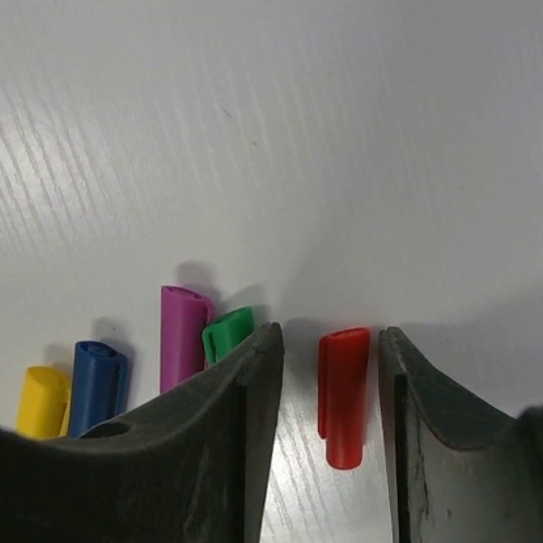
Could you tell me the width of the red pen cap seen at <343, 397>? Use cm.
1.4 cm
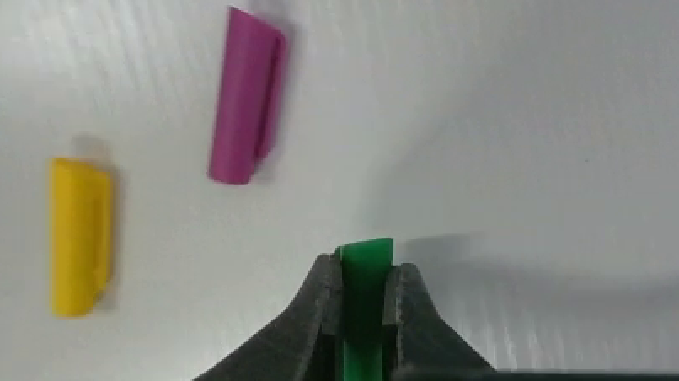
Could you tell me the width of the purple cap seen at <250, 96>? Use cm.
1.5 cm
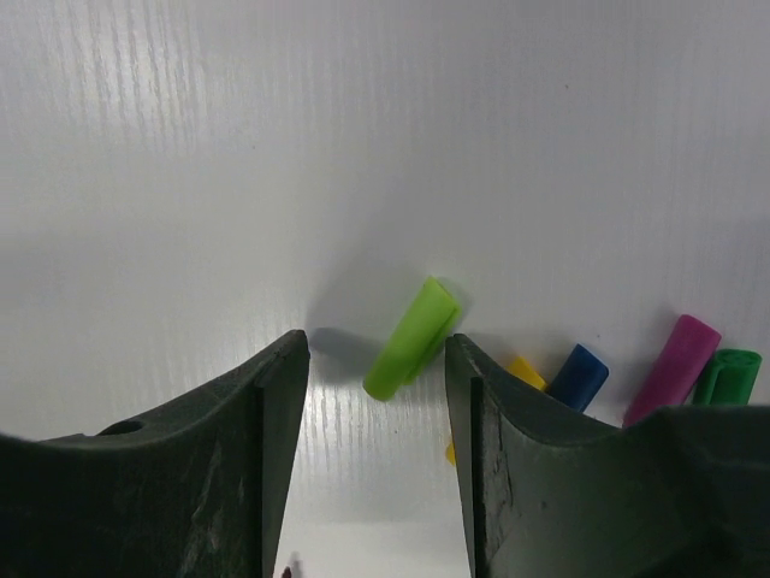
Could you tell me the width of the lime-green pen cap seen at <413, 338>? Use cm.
1.6 cm
